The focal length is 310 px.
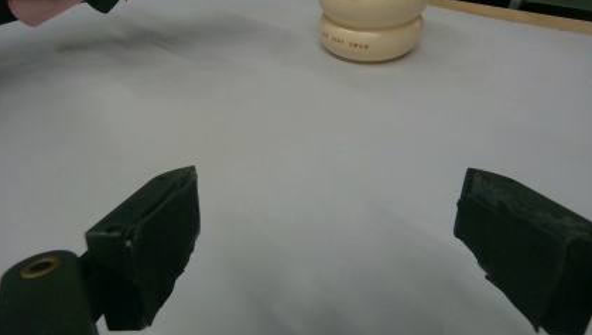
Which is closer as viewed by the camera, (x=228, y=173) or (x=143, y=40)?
(x=228, y=173)

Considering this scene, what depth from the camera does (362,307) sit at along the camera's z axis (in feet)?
0.457

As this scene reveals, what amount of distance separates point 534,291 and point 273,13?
41.0cm

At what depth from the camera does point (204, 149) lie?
0.725 ft

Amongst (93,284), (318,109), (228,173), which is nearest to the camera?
(93,284)

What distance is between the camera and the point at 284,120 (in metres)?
0.239

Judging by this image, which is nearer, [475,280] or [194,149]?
[475,280]

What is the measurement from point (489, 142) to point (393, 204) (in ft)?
0.294

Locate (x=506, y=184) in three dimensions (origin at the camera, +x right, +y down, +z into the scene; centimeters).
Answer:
(5.3, 0.4, 7.7)

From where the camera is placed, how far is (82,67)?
0.324 metres

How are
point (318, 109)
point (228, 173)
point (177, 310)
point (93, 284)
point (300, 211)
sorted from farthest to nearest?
point (318, 109), point (228, 173), point (300, 211), point (177, 310), point (93, 284)

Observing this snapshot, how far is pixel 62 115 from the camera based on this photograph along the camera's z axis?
0.263m

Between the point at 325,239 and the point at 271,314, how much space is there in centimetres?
4.6

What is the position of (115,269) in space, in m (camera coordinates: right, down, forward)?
(-0.036, 0.020, 0.061)

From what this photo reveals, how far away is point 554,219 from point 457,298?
0.092 meters

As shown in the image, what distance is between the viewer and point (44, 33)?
40.0cm

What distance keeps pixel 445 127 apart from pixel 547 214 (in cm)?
16.8

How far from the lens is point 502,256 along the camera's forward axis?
0.075 metres

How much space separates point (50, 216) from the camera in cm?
18.7

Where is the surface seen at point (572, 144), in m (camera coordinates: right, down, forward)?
(0.182, -0.015, 0.201)

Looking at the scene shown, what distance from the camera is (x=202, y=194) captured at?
0.629 ft

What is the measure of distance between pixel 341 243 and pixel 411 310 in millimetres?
44

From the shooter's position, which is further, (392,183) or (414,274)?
(392,183)
